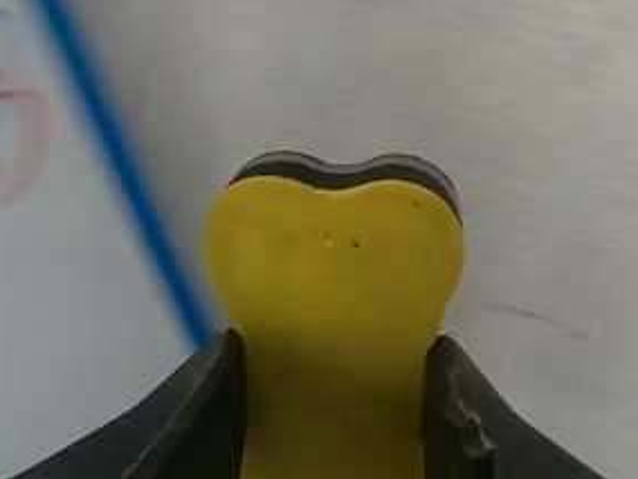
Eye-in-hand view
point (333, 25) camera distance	223 mm
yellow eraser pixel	(335, 248)
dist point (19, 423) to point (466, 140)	154 mm
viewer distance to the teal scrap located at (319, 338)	teal scrap not visible
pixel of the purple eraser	no purple eraser visible
